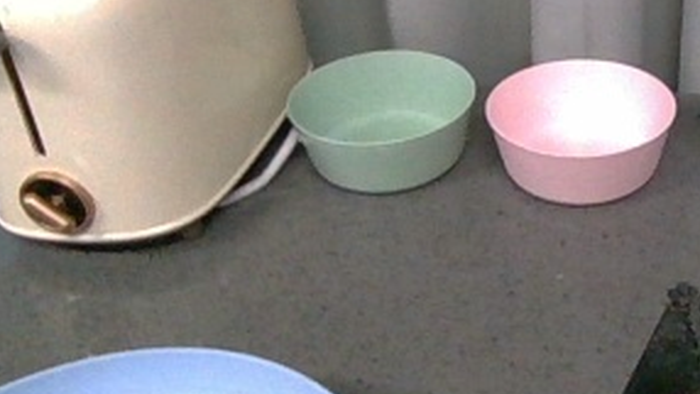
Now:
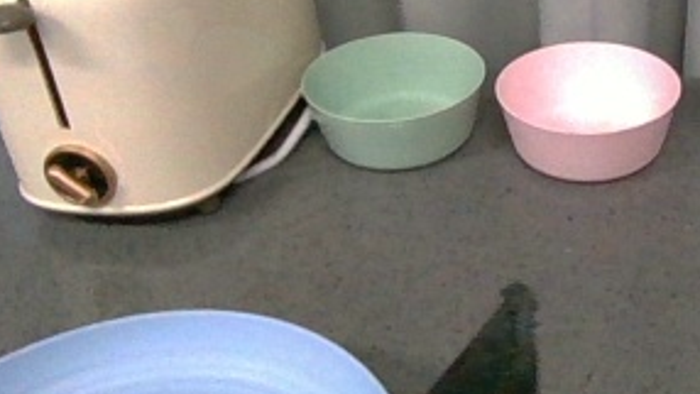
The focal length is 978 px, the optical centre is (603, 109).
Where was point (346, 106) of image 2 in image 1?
[332, 128]
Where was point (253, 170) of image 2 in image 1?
[236, 194]
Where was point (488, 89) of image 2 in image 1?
[478, 109]
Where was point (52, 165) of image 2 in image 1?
[28, 192]
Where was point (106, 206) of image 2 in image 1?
[84, 234]
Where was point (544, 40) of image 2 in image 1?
[536, 56]
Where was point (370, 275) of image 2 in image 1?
[357, 304]
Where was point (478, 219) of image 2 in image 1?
[468, 243]
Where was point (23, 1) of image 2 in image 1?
out of view
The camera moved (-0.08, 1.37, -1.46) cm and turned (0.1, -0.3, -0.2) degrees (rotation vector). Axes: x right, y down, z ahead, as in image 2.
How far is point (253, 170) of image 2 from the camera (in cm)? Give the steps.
In image 1: (236, 194)
Lens distortion: small
Corrected for the turn = (236, 194) rotated by (-0.1, 0.3, 0.2) degrees = (241, 194)
Parallax in y = 194 - 170 = 24 px
Pixels from centre = 194 - 109 = 85 px
Depth = (focal length · move down - pixels from centre · move ahead) / parallax = (978 · 1.37 - 85 · (-1.46)) / 24 = (1339.86 - (-124.1)) / 24 = 1463.96 / 24 = 61.0 cm
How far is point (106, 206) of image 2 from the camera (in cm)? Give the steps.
In image 1: (84, 234)
Lens distortion: small
Corrected for the turn = (84, 234) rotated by (-0.1, 0.3, 0.2) degrees = (90, 234)
Parallax in y = 234 - 206 = 28 px
Pixels from centre = 234 - 109 = 125 px
Depth = (focal length · move down - pixels from centre · move ahead) / parallax = (978 · 1.37 - 125 · (-1.46)) / 28 = (1339.86 - (-182.5)) / 28 = 1522.36 / 28 = 54.4 cm
